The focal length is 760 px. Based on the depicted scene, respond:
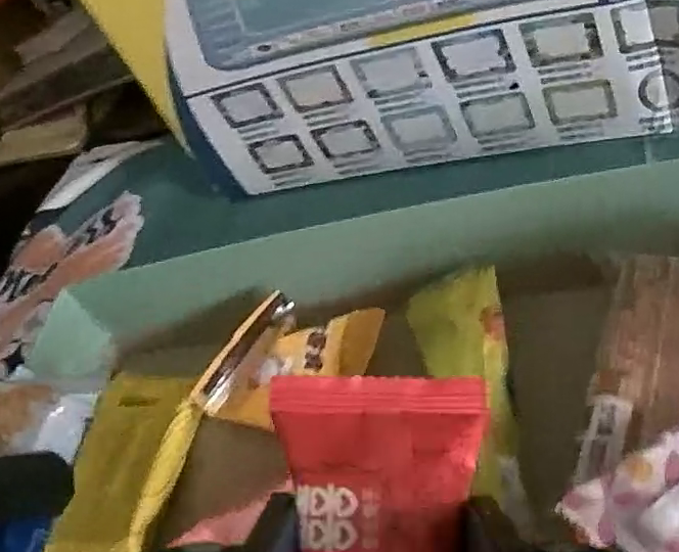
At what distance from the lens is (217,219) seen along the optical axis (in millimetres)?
458

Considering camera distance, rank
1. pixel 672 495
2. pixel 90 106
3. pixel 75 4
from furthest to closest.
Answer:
1. pixel 75 4
2. pixel 90 106
3. pixel 672 495

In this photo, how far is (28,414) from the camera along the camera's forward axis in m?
0.215

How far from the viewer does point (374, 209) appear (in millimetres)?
402

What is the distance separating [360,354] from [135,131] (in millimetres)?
353

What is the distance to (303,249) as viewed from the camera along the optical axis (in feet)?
1.036

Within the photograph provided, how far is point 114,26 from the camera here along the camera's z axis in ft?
1.194

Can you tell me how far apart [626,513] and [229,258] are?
20.1 cm

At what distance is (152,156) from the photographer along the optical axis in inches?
21.61

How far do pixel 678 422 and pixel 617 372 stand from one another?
1.19 inches

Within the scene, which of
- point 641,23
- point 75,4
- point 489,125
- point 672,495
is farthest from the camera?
point 75,4

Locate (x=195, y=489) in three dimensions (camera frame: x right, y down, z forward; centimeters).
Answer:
(-6.2, 9.0, 31.1)

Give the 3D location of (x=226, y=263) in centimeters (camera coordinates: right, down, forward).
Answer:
(-4.9, -0.6, 33.0)

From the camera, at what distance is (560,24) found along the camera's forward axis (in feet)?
1.025

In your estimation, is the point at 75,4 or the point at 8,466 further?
the point at 75,4

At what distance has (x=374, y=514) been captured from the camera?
13.8 centimetres

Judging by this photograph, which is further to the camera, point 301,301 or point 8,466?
point 301,301

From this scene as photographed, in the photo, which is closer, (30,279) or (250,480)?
(250,480)

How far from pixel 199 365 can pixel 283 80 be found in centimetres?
14.7

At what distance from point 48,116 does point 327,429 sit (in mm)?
577

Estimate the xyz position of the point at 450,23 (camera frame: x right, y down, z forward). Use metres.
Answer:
(0.049, -0.114, 0.326)

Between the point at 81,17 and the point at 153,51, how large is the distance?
31.5cm

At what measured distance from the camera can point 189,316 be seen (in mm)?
359
